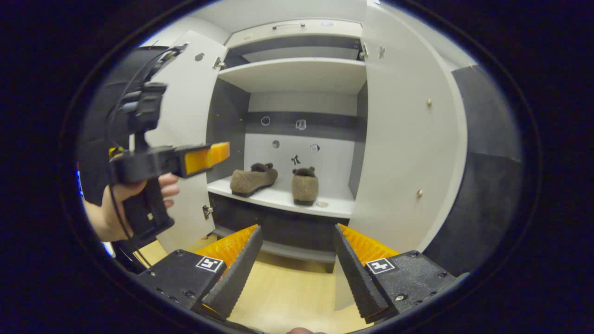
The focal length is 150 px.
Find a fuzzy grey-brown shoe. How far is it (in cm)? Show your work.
Location: (306, 186)
Edge pixels: (292, 186), (318, 186)
Size in pixels = 318 - 292 = 26 px
Physical size: about 6.8 cm
Depth = focal length * physical size / size in pixels = 150 * 6.8 / 26 = 39.2 cm
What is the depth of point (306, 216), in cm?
61.7
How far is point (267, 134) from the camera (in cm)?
63.4
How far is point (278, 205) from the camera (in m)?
0.37
